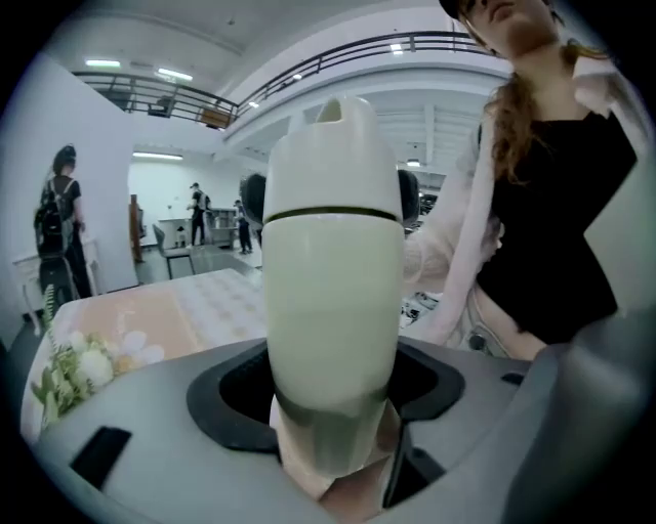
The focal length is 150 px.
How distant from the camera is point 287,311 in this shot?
106 millimetres

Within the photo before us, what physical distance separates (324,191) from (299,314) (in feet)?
0.294

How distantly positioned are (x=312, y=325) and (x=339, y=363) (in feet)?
0.121

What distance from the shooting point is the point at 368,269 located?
9.6 centimetres

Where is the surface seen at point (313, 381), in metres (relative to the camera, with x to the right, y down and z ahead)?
(-0.013, 0.096, 0.104)

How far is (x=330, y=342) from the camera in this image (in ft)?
0.347

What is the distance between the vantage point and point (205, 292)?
41.7 centimetres

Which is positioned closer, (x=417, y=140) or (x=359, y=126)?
(x=359, y=126)

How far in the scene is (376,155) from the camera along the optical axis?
0.327 feet

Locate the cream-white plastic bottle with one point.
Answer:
(333, 298)

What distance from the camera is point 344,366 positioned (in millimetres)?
104

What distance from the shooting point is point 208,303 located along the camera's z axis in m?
0.367

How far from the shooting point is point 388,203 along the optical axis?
3.96 inches

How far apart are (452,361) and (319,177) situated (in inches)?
7.34

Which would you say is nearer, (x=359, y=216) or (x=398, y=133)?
(x=359, y=216)

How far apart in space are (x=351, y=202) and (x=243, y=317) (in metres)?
0.385

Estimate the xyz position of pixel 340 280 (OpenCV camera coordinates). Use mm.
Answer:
(7, 13, 96)
